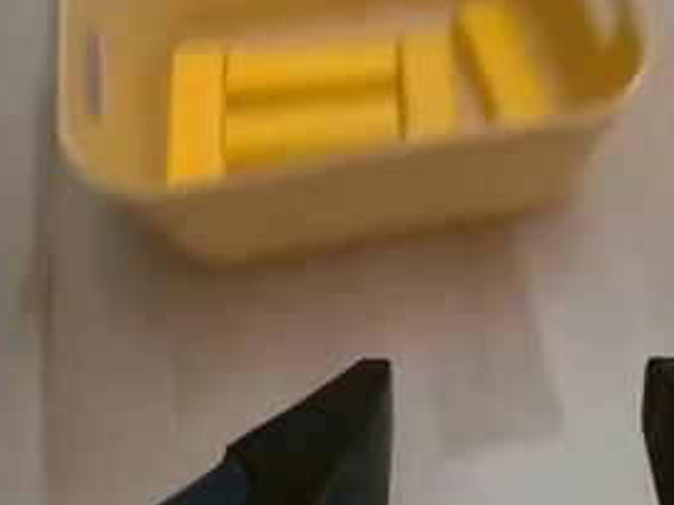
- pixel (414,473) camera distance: 28 cm
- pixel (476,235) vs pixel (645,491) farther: pixel (476,235)
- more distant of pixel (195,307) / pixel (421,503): pixel (195,307)
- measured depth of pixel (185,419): 31 cm
